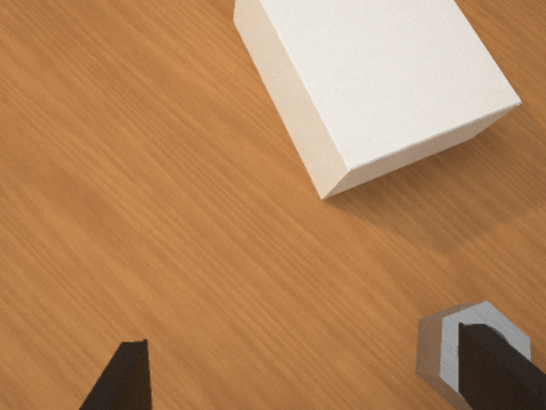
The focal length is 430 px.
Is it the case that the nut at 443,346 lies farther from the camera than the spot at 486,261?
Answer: no
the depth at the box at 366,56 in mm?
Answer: Roughly 187 millimetres from the viewpoint.
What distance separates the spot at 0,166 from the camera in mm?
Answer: It's 187 millimetres away.
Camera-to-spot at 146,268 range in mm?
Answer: I'd say 186 millimetres.
